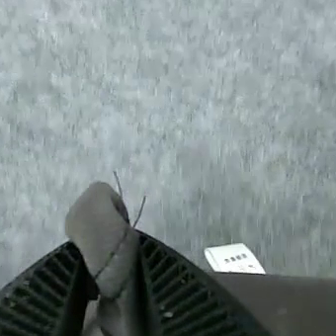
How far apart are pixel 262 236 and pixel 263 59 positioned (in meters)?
0.09

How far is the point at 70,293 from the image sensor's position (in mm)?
101

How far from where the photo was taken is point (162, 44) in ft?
0.72

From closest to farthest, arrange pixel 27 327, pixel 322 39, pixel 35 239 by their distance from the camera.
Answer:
pixel 27 327 < pixel 35 239 < pixel 322 39

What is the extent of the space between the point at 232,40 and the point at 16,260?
14.5cm

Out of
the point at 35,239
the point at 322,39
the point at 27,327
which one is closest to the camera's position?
the point at 27,327

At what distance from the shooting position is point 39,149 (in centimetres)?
20.1

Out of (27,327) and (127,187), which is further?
(127,187)

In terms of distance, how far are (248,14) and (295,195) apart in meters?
0.09

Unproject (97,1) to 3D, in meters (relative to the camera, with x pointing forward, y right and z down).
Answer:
(0.225, -0.036, -0.084)

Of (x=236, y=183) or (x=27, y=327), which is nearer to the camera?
(x=27, y=327)

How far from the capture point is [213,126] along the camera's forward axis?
0.21 meters

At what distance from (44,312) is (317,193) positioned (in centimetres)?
14.8

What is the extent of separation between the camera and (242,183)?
206 millimetres

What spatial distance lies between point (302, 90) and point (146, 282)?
0.484ft

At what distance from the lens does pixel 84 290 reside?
0.11 m

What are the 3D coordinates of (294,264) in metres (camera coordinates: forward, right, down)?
(0.199, 0.054, 0.041)

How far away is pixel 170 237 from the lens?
197mm

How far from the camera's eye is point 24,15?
0.22 metres

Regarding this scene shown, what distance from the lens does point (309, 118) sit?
0.714 feet

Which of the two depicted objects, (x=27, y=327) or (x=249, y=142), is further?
(x=249, y=142)

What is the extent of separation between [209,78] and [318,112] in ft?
0.17

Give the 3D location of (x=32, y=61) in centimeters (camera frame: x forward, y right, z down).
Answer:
(21.3, -6.6, -5.1)
